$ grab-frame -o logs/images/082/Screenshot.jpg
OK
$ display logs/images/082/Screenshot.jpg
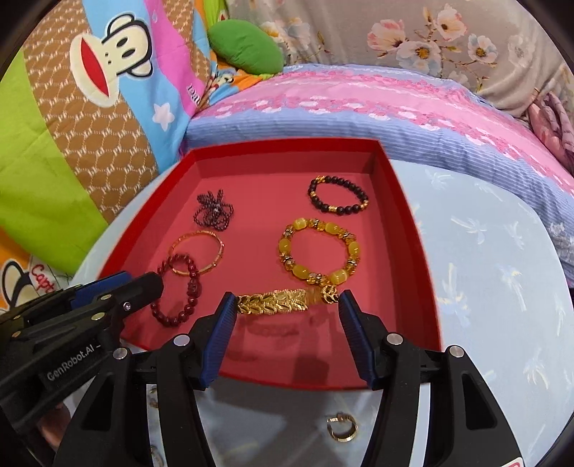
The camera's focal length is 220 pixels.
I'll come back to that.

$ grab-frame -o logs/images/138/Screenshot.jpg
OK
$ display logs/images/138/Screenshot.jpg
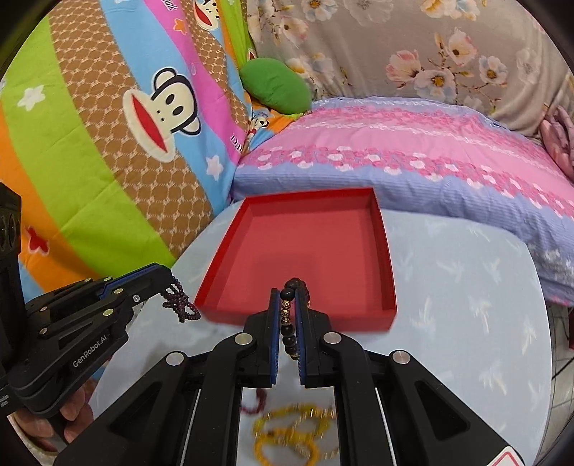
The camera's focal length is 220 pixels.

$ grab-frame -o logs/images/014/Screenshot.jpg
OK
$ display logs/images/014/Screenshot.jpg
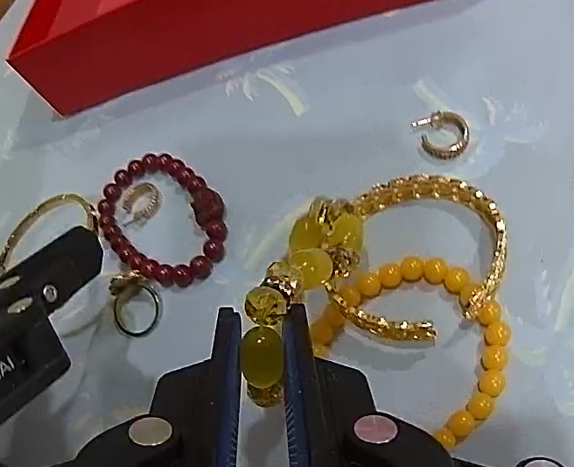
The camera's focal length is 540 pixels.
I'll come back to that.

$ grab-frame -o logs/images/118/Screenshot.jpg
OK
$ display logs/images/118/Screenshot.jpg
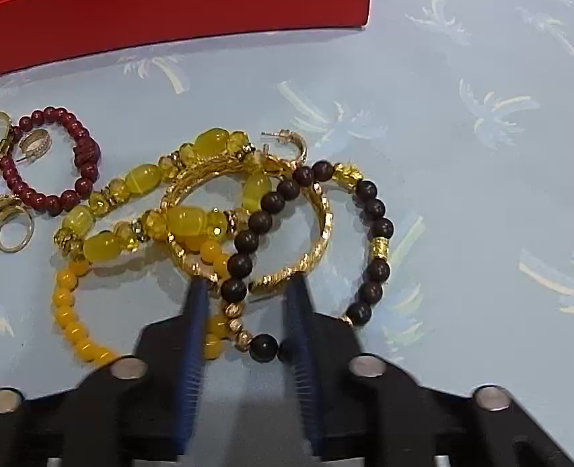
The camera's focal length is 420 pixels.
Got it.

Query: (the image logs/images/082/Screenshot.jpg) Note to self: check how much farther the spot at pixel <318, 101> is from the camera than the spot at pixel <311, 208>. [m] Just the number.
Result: 0.162
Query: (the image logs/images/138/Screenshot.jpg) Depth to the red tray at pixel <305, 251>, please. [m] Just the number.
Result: 0.349
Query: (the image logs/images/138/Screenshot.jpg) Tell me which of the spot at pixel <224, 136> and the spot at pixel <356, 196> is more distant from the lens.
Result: spot at pixel <224, 136>
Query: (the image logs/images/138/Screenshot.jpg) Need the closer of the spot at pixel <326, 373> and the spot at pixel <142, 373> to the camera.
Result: spot at pixel <326, 373>
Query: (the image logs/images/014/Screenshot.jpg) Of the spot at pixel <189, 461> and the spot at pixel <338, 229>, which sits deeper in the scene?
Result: spot at pixel <338, 229>
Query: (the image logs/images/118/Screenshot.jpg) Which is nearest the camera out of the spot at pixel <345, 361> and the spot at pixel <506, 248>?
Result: spot at pixel <345, 361>
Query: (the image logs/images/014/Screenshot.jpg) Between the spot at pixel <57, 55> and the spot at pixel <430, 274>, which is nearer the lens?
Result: spot at pixel <430, 274>
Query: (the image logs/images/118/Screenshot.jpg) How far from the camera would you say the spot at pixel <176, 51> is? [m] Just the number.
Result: 0.203
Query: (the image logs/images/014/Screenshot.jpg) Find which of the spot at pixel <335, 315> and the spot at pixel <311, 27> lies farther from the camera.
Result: spot at pixel <311, 27>
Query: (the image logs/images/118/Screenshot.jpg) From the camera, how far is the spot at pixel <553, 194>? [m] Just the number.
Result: 0.150
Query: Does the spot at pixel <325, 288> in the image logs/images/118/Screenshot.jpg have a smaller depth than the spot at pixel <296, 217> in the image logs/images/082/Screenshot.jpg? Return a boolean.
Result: true
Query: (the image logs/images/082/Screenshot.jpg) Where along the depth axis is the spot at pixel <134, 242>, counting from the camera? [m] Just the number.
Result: 0.176
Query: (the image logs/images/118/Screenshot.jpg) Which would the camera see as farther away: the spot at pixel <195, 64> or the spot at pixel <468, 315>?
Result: spot at pixel <195, 64>
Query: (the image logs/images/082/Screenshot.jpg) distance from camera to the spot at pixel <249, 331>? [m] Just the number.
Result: 0.147
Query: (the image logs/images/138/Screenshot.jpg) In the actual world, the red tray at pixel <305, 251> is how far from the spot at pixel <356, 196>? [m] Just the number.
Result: 0.135
